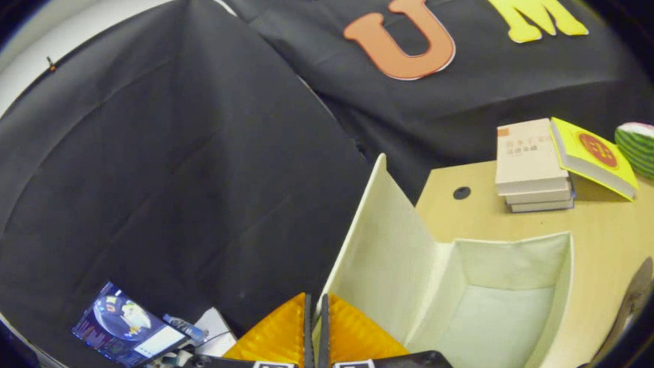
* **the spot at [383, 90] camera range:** 33.2 inches
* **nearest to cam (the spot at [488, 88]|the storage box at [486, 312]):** the storage box at [486, 312]
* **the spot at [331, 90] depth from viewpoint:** 38.3 inches
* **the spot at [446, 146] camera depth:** 33.0 inches
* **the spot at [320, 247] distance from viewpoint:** 39.8 inches
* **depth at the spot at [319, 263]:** 39.7 inches
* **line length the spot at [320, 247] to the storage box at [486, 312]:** 30.2 inches
